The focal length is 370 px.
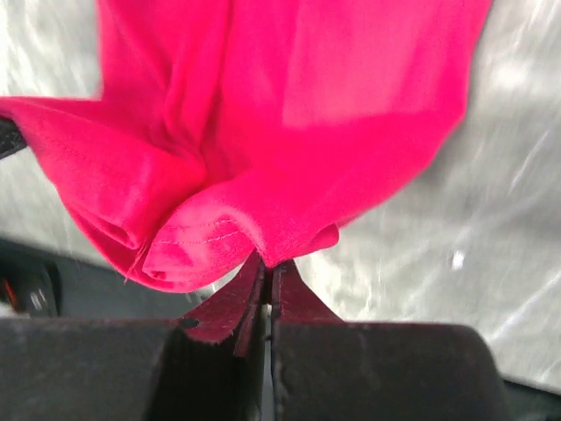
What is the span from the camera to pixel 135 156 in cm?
17.3

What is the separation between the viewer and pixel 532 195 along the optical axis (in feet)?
0.62

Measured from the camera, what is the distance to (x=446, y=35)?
17.2cm

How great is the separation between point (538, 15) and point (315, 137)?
4.61 inches

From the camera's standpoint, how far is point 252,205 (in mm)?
143

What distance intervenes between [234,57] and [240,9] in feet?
0.08

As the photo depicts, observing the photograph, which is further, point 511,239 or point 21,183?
point 21,183

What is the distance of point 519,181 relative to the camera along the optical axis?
0.618 ft

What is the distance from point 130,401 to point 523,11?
0.695ft

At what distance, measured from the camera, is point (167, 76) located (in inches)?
8.98

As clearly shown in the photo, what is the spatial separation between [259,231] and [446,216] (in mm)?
128

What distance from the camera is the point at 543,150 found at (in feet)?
0.59

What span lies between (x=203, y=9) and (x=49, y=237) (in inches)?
10.29

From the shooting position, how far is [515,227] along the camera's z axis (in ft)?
0.64

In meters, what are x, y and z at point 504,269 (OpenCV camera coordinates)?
(0.128, 0.034, 0.206)

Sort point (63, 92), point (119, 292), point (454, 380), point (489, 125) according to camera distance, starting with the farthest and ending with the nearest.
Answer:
point (119, 292) > point (63, 92) > point (489, 125) > point (454, 380)

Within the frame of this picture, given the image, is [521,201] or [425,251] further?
[425,251]

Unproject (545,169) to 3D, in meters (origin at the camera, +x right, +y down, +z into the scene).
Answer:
(0.134, -0.021, 0.182)

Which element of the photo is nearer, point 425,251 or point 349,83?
point 349,83

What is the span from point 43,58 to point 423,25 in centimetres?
26.8

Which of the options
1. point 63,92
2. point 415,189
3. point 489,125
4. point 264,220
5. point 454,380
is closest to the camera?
point 454,380

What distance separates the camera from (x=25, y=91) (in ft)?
0.96

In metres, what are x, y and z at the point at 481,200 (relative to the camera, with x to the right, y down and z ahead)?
(0.110, -0.006, 0.198)
